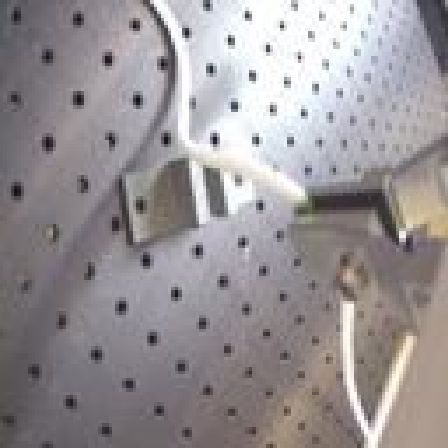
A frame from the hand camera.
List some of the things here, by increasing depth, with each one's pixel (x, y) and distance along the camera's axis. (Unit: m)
metal bracket: [180, 194], 0.203 m
white cable: [393, 379], 0.375 m

